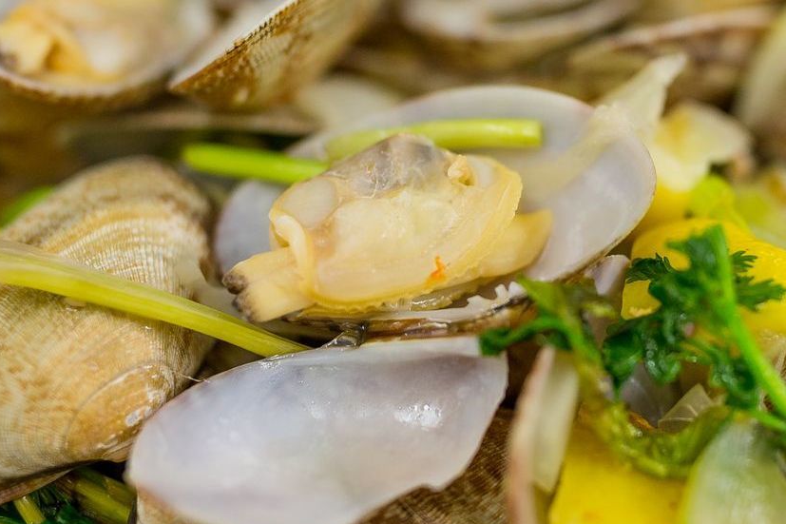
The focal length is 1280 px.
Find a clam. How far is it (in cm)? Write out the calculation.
Pixel: (548, 178)
Edges: (220, 250), (650, 166)
Size in the image = √((650 - 220)² + (250 - 166)²) = 438 px
True size ≈ 4.4 cm
Depth = focal length · true size / size in the image = 1280 · 4.4 / 438 = 12.9 cm
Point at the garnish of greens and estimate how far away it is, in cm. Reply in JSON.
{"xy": [103, 292], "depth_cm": 12.2}
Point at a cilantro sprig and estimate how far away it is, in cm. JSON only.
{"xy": [666, 347], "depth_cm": 11.5}
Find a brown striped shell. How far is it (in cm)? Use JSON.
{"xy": [53, 345], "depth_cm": 12.2}
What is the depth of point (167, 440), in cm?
11.6
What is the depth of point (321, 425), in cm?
12.0
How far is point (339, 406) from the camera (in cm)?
12.1
